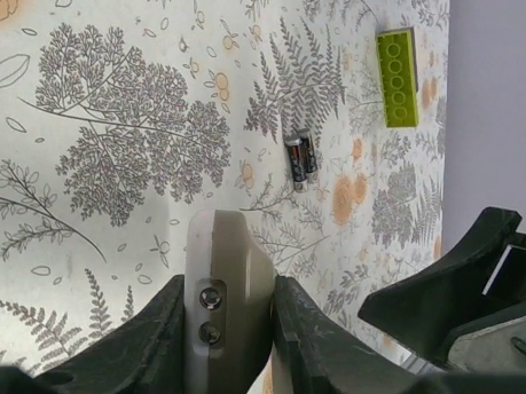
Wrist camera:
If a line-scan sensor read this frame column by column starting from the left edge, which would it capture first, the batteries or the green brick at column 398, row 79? the batteries
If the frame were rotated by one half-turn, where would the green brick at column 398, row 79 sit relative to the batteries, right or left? left
